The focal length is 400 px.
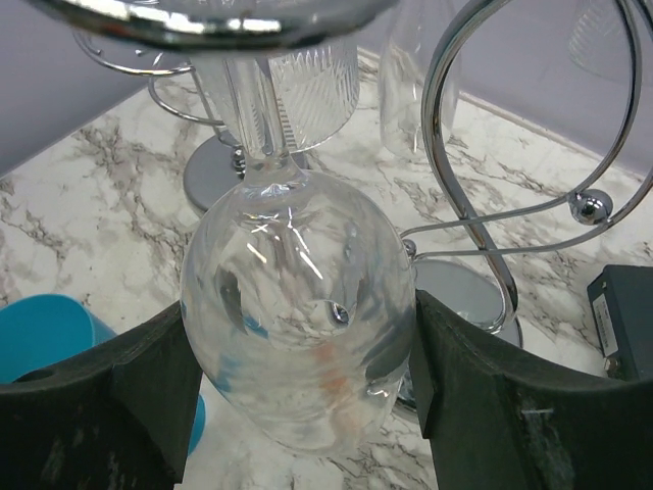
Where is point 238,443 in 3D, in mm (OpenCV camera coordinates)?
(-75, 159, 324)

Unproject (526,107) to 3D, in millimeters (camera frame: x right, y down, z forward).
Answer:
(246, -175, 493)

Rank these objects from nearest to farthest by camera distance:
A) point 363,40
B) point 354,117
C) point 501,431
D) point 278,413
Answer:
point 501,431 < point 278,413 < point 354,117 < point 363,40

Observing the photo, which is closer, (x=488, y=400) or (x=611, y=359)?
(x=488, y=400)

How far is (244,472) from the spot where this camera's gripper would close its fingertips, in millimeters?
235

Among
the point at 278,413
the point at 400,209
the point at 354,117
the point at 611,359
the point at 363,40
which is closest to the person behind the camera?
the point at 278,413

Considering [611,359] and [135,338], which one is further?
[611,359]

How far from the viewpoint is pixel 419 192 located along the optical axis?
447 millimetres

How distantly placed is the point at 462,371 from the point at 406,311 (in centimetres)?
2.1

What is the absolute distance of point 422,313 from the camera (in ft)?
0.41

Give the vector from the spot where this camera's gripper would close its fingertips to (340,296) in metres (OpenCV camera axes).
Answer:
(0.008, -0.009, -0.063)

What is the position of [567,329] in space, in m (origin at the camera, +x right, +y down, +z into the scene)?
(0.212, 0.072, 0.353)

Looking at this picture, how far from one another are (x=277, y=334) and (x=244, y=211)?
0.03 m

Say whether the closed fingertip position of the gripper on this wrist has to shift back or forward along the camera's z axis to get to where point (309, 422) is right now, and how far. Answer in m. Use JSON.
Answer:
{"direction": "back", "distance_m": 0.048}

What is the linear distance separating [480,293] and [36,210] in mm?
512

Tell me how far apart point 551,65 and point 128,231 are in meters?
0.51

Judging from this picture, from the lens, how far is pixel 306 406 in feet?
0.32

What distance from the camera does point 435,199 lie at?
440 millimetres

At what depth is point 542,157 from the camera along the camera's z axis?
46.1 cm

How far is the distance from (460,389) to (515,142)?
0.46 m

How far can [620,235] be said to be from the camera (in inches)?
15.70

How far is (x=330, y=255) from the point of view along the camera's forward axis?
0.09 metres

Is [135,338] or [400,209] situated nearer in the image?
[135,338]

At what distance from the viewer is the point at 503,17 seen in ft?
1.46

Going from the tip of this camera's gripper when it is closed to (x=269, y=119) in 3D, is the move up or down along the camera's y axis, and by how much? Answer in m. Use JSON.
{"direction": "up", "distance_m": 0.044}

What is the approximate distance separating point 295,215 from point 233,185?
378 mm

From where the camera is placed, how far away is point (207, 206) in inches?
17.20
